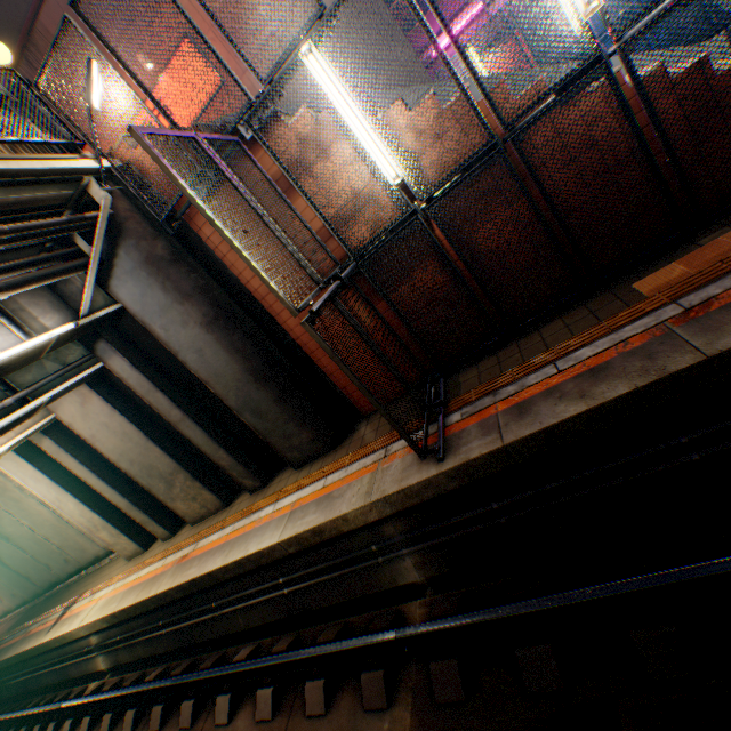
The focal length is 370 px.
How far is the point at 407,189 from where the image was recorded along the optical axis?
5.29 m

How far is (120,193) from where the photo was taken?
5812 mm

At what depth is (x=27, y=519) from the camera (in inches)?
503

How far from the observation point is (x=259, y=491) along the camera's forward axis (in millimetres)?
8188

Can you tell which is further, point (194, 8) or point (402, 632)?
point (194, 8)

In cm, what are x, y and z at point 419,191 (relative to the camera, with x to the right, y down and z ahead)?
(75, -240, 503)

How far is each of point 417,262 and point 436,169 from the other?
124 cm

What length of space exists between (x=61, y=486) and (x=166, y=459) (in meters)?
3.97

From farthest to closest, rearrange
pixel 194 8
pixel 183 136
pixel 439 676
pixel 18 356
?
pixel 194 8, pixel 18 356, pixel 183 136, pixel 439 676

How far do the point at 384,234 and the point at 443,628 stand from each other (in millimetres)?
5184

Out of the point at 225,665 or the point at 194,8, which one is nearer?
the point at 225,665

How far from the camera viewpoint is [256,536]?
6.61 metres

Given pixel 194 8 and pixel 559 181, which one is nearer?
pixel 559 181

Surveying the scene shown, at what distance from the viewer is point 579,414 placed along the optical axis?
3812mm

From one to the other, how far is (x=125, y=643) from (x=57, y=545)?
23.3 ft

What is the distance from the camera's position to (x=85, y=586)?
12312mm

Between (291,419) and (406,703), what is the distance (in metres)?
4.47

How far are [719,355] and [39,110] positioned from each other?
8673 mm

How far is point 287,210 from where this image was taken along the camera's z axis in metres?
5.76

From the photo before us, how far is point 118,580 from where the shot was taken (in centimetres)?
1023

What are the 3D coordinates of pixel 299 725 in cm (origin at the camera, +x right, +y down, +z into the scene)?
(-82, 453, 459)

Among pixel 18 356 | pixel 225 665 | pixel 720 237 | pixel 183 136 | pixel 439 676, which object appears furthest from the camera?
pixel 225 665

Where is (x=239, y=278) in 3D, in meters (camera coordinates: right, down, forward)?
(-2.24, -1.55, 6.48)
